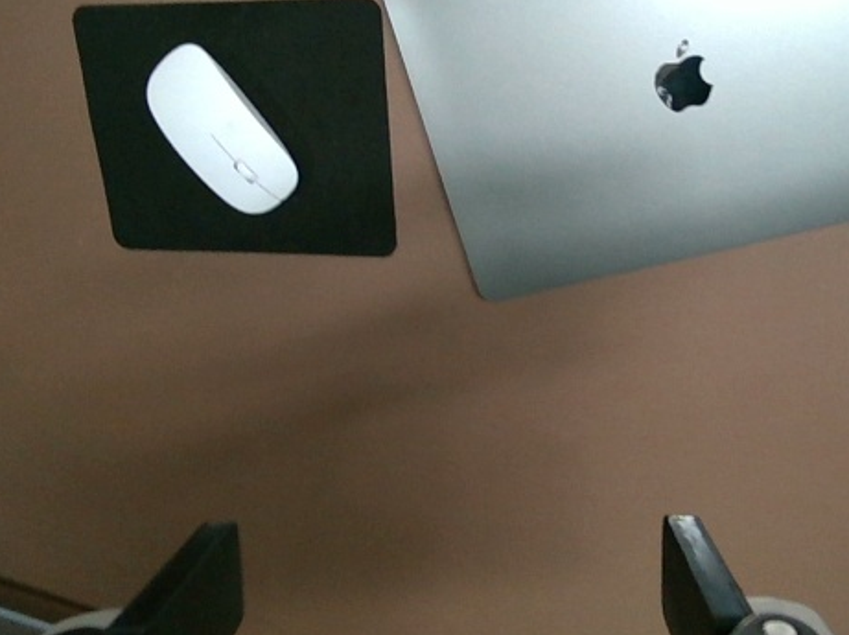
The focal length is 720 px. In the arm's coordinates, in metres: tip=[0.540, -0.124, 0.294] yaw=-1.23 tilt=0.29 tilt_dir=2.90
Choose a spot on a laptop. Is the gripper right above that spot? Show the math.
Laptop: pixel (706, 56)
Where the gripper would land: (561, 212)
Gap right in the picture ≈ 0.080 m
Gap up in the picture ≈ 0.091 m
Picture right, in the arm's axes = (cos(yaw), sin(yaw)) = (cos(-1.23), sin(-1.23)) = (0.334, -0.942)
Picture up, in the arm's axes = (-sin(yaw), cos(yaw)) = (0.942, 0.334)
Move = gap right · picture right + gap up · picture up = 0.080 · (0.334, -0.942) + 0.091 · (0.942, 0.334) = (0.112, -0.045) m
Goal = tip + move = (0.540, -0.124) + (0.112, -0.045) = (0.652, -0.169) m
Distance to move = √(0.112² + (-0.045)²) = 0.121 m
Lined up (within 0.02 m)? 0.121 ≥ 0.02, so no
